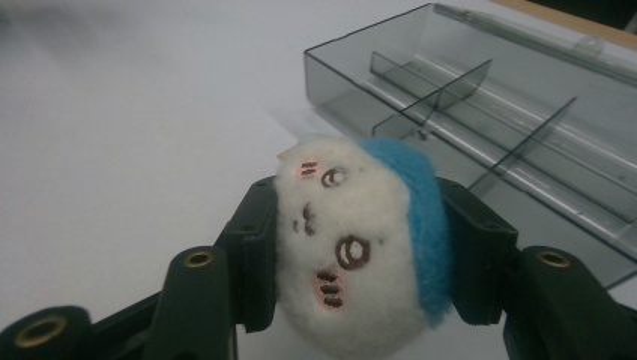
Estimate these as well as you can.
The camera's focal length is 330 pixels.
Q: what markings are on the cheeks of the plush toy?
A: short dark lines on pink patches
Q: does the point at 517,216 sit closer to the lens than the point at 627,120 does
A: Yes
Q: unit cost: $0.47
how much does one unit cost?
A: one unit costs $0.47.
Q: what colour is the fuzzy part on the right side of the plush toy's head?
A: bright blue
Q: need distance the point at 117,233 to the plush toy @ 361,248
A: 13.8 cm
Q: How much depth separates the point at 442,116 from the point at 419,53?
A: 5.4 cm
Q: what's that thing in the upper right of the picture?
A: it's a clear plastic box with dividers inside.
